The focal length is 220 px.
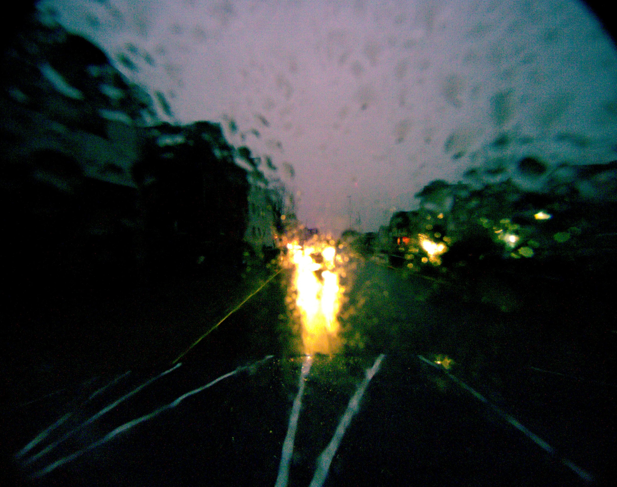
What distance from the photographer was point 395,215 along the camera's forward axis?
3057 inches

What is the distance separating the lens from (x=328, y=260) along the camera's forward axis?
51.3ft

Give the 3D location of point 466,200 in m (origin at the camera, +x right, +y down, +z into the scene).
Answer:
(23.41, -6.85, 32.43)

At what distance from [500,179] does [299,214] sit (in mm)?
16742

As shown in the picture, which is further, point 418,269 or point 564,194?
point 564,194

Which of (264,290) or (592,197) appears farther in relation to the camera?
(592,197)

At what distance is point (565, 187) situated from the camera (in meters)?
17.4

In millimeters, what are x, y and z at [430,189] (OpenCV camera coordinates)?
(23982, -11220, 42847)

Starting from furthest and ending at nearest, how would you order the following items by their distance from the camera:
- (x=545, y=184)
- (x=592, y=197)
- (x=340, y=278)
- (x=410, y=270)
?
(x=545, y=184) → (x=592, y=197) → (x=410, y=270) → (x=340, y=278)

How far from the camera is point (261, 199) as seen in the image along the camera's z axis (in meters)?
27.4

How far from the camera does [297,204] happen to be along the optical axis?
22.0 meters

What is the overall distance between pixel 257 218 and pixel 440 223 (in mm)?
32646

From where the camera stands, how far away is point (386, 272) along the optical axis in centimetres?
1154

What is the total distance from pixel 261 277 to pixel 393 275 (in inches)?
261

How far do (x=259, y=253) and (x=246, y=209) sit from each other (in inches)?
261

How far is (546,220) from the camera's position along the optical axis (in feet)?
60.4

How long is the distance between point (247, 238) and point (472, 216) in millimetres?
30413

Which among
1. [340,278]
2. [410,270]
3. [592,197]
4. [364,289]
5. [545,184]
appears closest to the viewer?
[364,289]

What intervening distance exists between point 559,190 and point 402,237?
172ft

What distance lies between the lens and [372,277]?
10.2m

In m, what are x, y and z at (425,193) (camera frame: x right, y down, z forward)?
(23.86, -10.78, 44.66)

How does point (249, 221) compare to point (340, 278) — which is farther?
point (249, 221)

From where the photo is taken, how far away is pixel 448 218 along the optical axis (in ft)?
118
